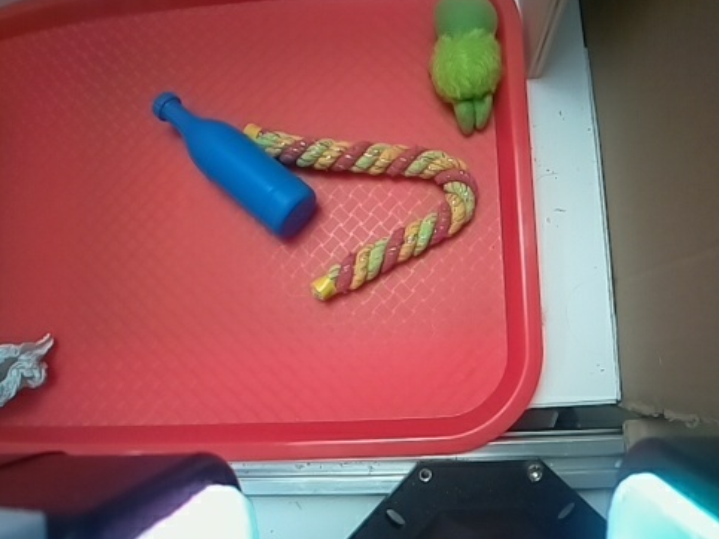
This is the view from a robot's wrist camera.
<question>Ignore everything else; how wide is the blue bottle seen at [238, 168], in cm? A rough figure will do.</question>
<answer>around 3 cm</answer>
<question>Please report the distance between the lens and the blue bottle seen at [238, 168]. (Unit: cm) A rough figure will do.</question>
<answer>around 27 cm</answer>
